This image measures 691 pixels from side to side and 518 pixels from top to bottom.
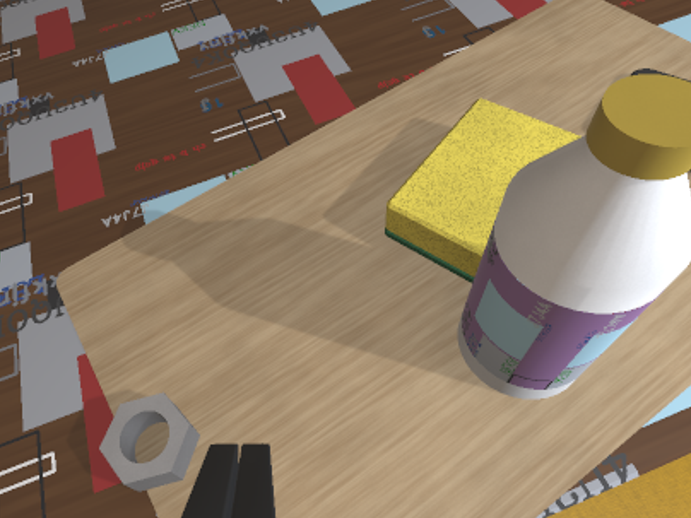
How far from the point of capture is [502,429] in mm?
261

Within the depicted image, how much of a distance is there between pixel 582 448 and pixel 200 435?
0.18 meters

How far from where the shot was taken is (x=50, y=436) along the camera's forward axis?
0.853ft

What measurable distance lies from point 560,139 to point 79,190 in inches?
12.64

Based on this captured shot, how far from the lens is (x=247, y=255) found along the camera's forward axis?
319mm

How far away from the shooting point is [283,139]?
0.38 meters

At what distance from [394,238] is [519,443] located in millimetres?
130

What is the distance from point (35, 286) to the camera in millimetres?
311

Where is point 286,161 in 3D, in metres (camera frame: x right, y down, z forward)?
(-0.043, -0.069, 0.362)

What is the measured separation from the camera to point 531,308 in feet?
0.67

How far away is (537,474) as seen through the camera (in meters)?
0.25

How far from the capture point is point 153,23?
465 millimetres

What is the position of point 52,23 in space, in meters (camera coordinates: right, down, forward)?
(-0.287, -0.231, 0.474)
